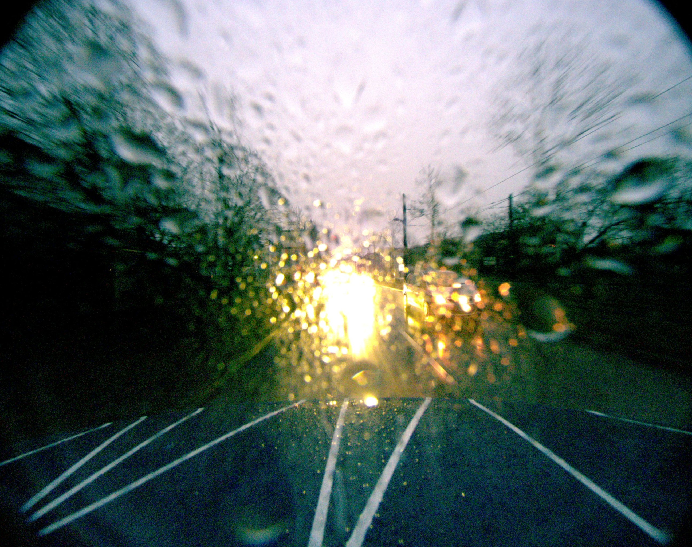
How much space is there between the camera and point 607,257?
1090 inches

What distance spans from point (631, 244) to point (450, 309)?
105 feet

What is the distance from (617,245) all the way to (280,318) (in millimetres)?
36591

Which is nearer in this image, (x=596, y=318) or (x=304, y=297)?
(x=596, y=318)

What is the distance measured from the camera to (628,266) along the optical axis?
23303 mm

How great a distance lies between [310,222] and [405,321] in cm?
3202

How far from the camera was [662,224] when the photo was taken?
2017 cm

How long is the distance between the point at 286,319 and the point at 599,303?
1283cm

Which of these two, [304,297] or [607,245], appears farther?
[607,245]

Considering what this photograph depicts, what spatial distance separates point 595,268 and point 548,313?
26783 mm

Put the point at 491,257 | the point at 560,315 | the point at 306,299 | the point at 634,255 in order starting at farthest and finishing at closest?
the point at 491,257, the point at 634,255, the point at 306,299, the point at 560,315

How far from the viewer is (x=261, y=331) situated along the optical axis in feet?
21.3

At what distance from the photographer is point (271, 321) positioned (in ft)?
25.0

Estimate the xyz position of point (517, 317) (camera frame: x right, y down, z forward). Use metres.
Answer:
(5.23, 1.28, 7.48)

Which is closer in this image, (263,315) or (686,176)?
(263,315)

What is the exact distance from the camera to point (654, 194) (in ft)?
66.8

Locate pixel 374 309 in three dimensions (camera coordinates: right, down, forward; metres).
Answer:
(1.26, 1.54, 11.17)

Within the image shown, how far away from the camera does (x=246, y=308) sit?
10.0m

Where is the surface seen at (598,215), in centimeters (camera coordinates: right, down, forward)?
(2588, -627, 2507)

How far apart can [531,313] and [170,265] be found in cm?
1389

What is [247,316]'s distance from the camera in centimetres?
842

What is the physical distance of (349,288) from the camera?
17.9m

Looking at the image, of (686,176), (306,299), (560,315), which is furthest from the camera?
(686,176)
